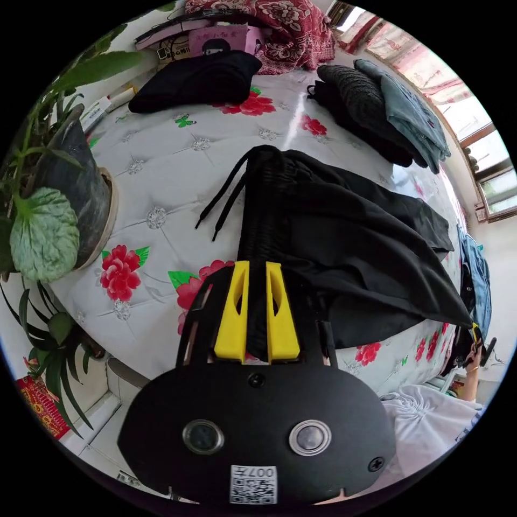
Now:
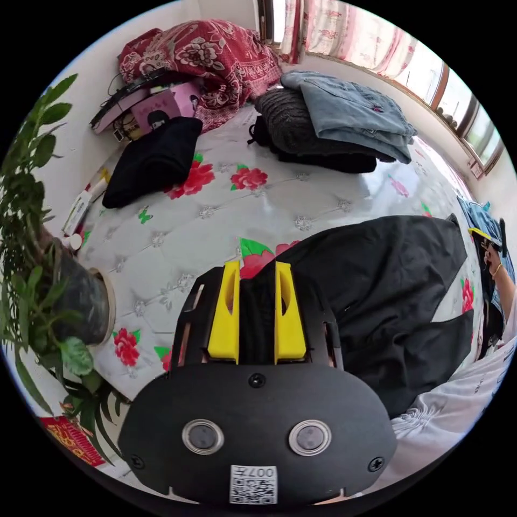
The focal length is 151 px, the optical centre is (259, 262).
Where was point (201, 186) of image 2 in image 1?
[261, 112]
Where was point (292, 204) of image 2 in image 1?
[347, 161]
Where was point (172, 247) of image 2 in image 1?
[222, 154]
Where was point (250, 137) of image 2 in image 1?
[308, 94]
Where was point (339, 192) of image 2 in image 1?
[380, 170]
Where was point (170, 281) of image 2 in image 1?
[214, 187]
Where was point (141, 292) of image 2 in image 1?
[165, 198]
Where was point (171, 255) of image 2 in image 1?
[219, 162]
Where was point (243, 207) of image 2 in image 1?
[306, 144]
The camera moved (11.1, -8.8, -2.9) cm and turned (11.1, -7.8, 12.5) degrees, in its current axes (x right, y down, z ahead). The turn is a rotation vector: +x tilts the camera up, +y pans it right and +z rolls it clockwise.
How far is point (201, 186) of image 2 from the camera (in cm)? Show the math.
Match in image 1: (261, 112)
Lens distortion: too large to triangulate
Depth: about 31.7 cm
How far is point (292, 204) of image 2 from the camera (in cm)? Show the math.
Match in image 1: (347, 161)
Lens distortion: too large to triangulate
Depth: about 29.6 cm
